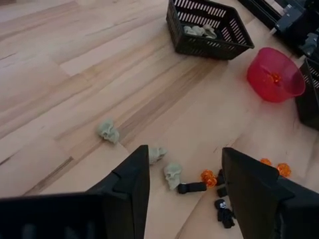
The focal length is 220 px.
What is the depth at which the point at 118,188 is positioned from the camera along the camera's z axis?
64mm

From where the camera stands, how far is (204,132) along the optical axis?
323 millimetres

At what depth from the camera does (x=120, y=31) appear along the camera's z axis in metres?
0.364

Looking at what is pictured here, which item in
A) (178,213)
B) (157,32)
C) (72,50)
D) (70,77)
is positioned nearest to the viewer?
(178,213)

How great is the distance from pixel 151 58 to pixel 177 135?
139 millimetres

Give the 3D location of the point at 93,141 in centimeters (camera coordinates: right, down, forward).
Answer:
(-7.8, 2.6, 26.1)

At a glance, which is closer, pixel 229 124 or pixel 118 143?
pixel 118 143

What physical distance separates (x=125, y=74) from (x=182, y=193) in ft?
0.611

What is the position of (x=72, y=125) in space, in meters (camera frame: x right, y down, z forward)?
(-0.103, 0.007, 0.263)

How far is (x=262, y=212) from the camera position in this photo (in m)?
0.069

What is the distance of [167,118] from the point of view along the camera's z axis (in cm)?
31.3

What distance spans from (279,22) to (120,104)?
20.54 inches

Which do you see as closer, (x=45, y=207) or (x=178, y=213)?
(x=45, y=207)

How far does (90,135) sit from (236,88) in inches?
10.81

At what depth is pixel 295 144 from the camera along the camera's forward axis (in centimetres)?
38.2

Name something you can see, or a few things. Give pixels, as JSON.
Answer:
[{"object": "pink bowl", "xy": [275, 74]}]

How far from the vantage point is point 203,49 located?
0.382 meters

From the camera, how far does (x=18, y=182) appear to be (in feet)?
0.717
